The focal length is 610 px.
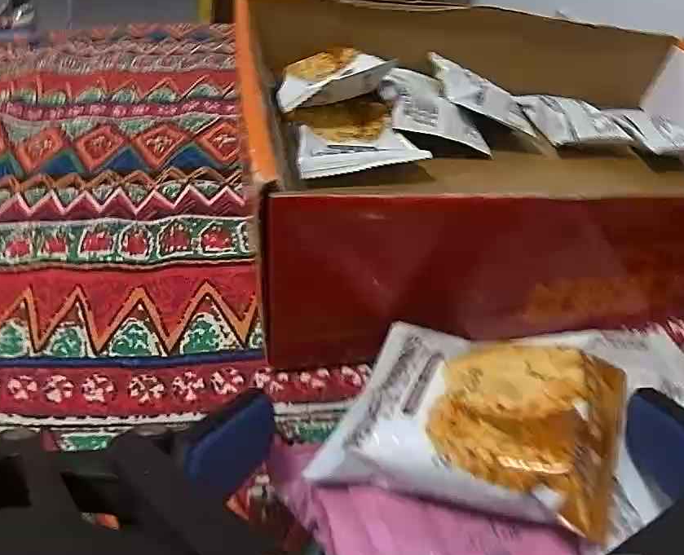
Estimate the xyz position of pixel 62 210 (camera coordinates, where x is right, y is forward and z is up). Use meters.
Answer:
(-0.131, 0.261, 0.029)

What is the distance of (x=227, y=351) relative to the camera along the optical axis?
0.208 metres

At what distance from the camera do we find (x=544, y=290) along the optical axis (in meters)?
0.201

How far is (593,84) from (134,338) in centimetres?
36.0

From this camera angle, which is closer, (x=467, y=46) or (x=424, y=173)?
(x=424, y=173)

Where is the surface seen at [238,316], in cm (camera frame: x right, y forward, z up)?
(-3.8, 22.1, -1.4)

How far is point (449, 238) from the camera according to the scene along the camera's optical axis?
174mm

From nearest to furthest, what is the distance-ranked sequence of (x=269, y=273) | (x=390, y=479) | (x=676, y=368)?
1. (x=390, y=479)
2. (x=269, y=273)
3. (x=676, y=368)

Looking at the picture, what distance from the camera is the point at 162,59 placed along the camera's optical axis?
40.7 cm

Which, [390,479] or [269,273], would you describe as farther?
[269,273]

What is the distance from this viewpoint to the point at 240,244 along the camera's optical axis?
25.4cm

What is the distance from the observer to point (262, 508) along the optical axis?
6.42 inches

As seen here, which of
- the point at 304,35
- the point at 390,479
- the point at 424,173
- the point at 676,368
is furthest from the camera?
the point at 304,35

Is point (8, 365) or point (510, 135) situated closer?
point (8, 365)

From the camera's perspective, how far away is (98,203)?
267mm

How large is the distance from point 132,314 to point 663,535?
0.636ft

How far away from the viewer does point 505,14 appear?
0.360m

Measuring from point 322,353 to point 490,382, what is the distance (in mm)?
69

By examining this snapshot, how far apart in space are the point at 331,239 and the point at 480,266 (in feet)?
0.163

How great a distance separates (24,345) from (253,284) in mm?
92

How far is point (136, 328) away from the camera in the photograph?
0.212 meters

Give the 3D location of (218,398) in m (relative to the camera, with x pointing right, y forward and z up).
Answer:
(-0.041, 0.193, -0.039)

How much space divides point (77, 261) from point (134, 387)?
0.073 metres
